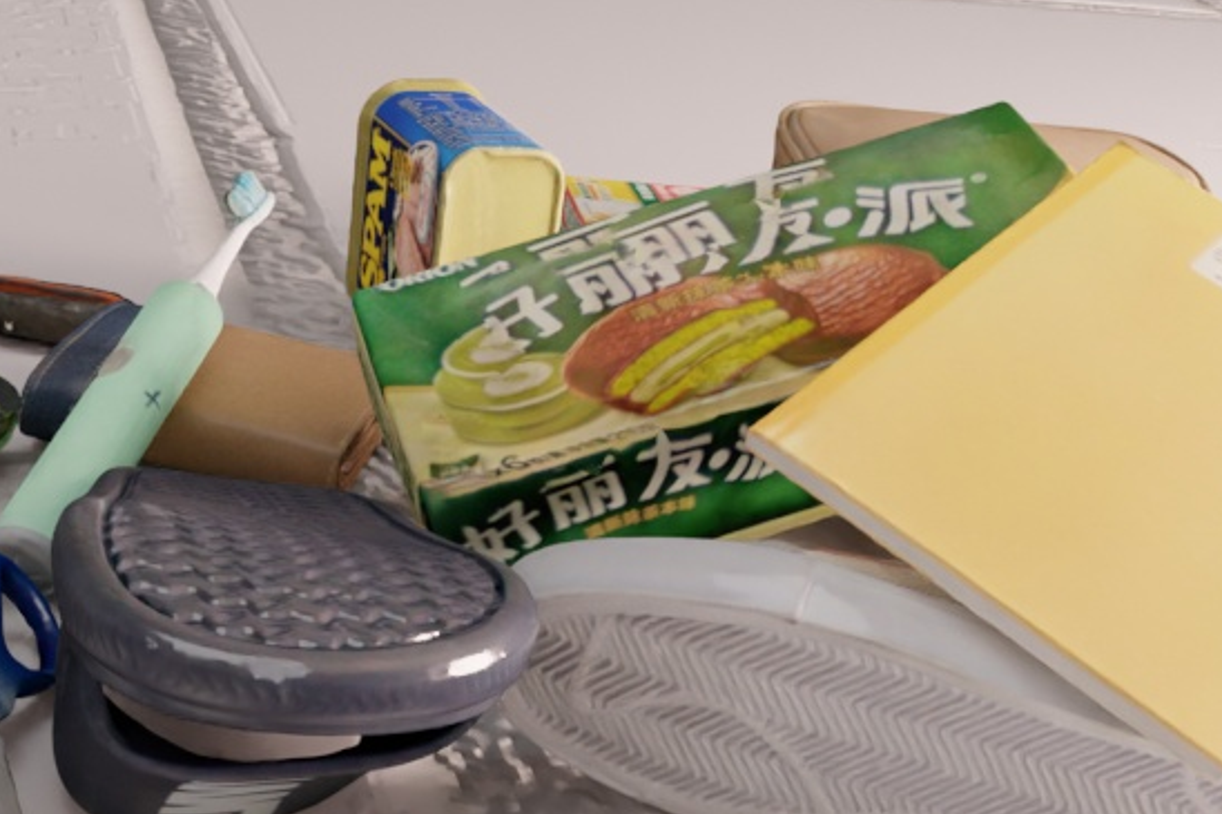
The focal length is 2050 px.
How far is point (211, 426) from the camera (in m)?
0.708
